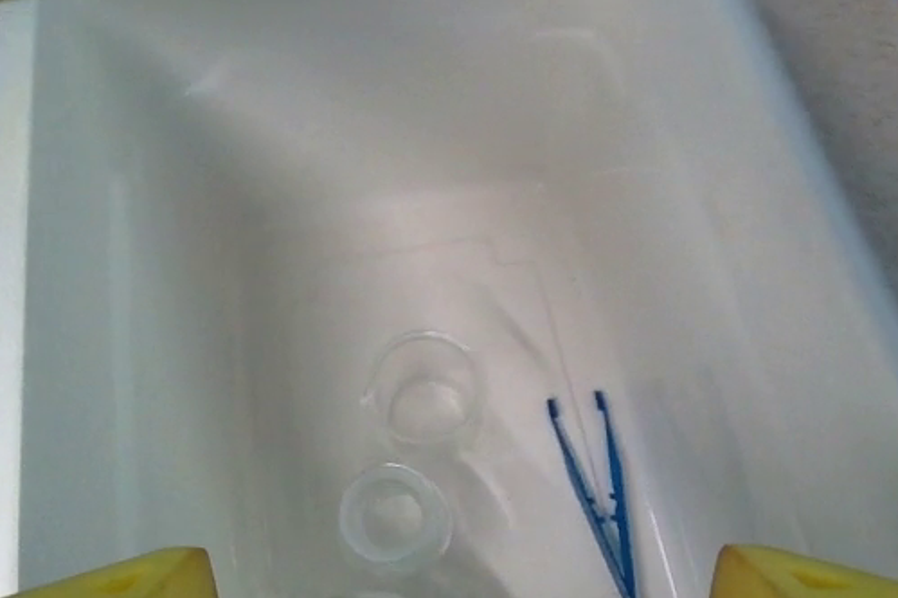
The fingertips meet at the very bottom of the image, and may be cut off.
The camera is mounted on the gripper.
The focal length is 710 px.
**Question:** How far does the thin blue plastic tweezers at (616,548) sit from the gripper fingertips, in centimeters? Roughly is fine.
**Answer:** 25 cm

